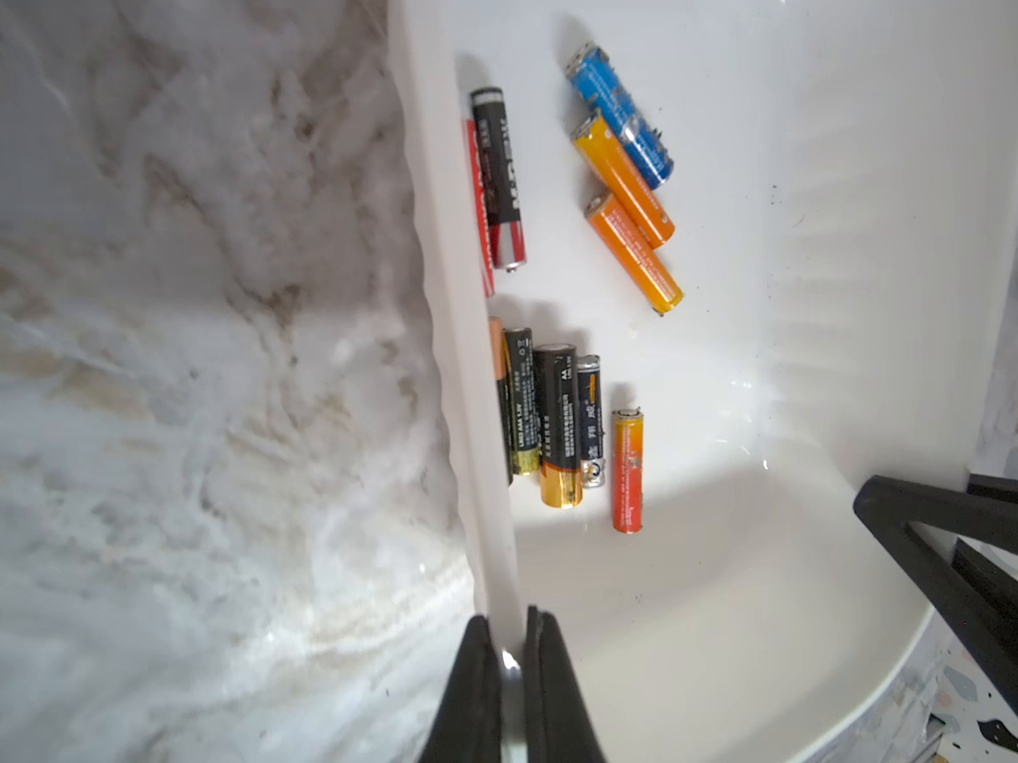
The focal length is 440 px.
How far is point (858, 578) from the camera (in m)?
0.166
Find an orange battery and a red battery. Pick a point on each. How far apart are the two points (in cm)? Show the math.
Orange battery: pixel (608, 219), depth ≈ 14.6 cm
Red battery: pixel (626, 419), depth ≈ 16.6 cm
Gap in the image plane ≈ 6.5 cm
Depth gap = 16.6 - 14.6 = 2.0 cm
Straight-line distance = √(gap in the image plane² + depth gap²) = √(6.5² + 2.0²) = 6.8 cm
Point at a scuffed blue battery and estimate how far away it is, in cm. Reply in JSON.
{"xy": [591, 74], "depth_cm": 13.2}
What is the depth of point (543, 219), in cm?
14.5
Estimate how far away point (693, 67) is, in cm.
15.3
